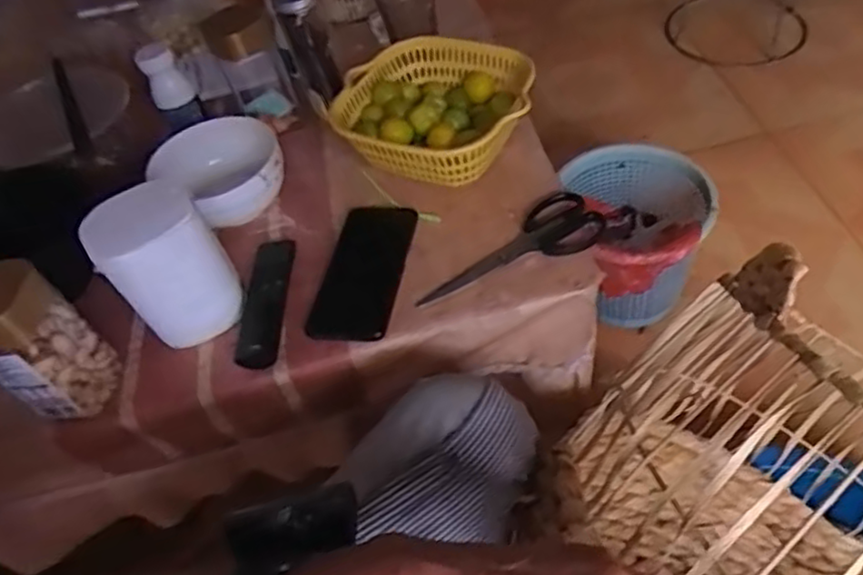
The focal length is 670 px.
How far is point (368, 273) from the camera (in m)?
0.650
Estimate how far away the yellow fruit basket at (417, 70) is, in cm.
75.3
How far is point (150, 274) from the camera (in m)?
0.563
